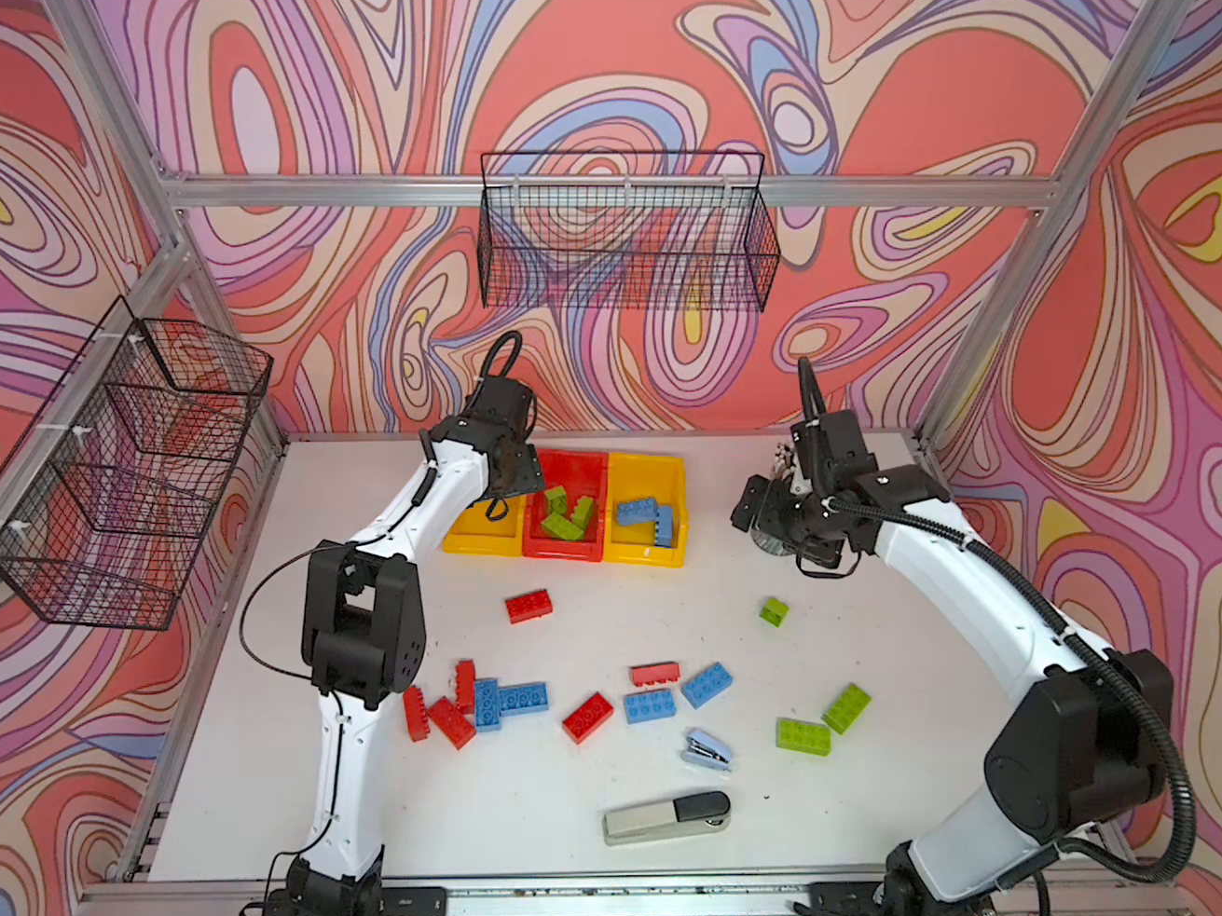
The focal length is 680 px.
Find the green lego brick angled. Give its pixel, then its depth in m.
(851, 704), 0.895 m
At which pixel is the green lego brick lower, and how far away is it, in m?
(810, 739), 0.867 m
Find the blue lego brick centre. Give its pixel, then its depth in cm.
(651, 704), 90.2 cm
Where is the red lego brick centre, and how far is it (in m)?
(593, 713), 0.893 m
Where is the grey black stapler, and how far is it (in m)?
(707, 811), 0.780 m
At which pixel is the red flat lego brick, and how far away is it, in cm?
(649, 674), 92.5 cm
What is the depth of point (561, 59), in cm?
84.5
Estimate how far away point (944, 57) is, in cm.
83.6
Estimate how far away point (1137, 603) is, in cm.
80.9
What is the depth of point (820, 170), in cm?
94.6
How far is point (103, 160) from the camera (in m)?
0.839
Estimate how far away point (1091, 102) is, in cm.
86.3
